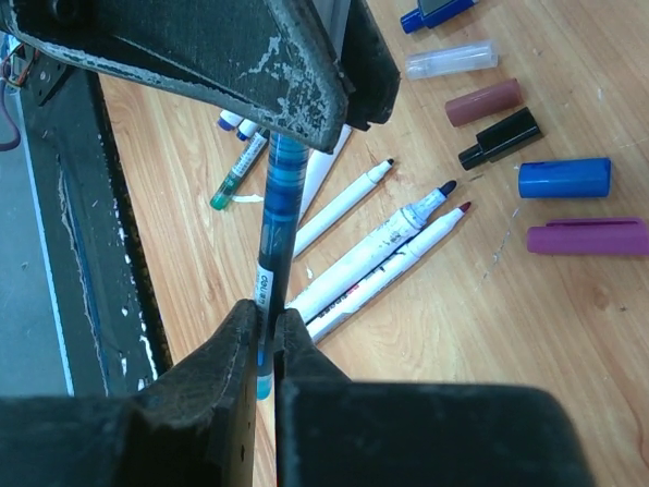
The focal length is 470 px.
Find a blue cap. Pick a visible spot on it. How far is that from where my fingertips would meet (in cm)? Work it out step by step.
Where the fingertips would meet: pixel (268, 315), depth ≈ 14.9 cm
Blue cap: pixel (565, 179), depth ≈ 18.0 cm
Forward = object depth − fingertip depth = 18.0 − 14.9 = 3.1 cm
Right of the fingertips ≈ 11.4 cm
Down from the fingertips ≈ -4.9 cm
Total distance = √(forward² + right² + down²) = √(3.1² + 11.4² + (-4.9)²) = 12.8 cm
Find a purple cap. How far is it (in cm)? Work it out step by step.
Position in the image: (578, 234)
Opposite edges: (591, 218), (591, 254)
Apparent size = 254 − 218 = 36 px
Real size ≈ 1.4 cm
Depth = focal length × real size / apparent size = 470 × 1.4 / 36 = 18.3 cm
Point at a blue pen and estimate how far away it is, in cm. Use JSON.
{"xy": [283, 191], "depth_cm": 11.6}
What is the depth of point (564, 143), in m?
0.19
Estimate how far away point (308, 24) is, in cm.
8.4
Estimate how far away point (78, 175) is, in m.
0.43
